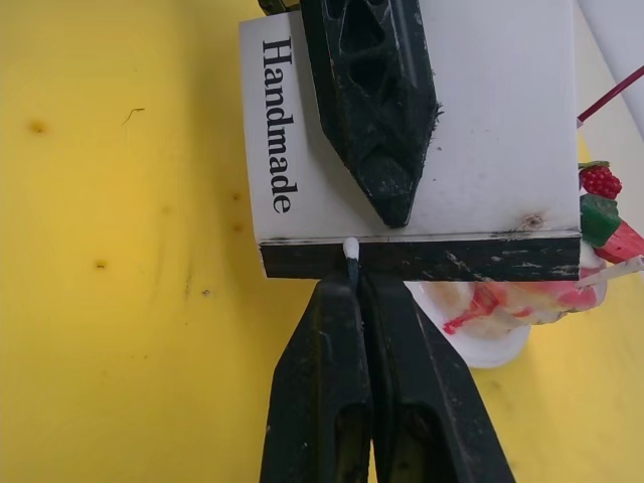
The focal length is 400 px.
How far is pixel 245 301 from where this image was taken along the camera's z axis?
15.5 centimetres

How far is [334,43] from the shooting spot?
0.090 metres

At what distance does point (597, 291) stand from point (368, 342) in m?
0.148

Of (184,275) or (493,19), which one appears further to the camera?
(184,275)

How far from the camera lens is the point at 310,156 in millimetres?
105

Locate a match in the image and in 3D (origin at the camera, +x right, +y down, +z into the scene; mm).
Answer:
(350, 252), at (8, 4, 102)

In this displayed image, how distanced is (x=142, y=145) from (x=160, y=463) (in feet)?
0.386

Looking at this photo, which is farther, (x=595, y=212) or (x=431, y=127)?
(x=595, y=212)

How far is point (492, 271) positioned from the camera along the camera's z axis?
9.9cm

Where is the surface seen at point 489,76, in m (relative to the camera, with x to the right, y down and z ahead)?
(0.040, -0.038, 0.093)

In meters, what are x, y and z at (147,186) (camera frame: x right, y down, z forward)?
(-0.069, -0.020, 0.154)

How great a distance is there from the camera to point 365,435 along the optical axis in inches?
2.42

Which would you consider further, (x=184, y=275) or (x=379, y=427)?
(x=184, y=275)

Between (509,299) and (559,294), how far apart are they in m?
0.020

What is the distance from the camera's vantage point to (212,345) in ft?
0.466

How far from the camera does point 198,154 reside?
0.171m

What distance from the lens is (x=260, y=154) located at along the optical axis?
0.359 ft

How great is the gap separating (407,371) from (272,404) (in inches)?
0.88
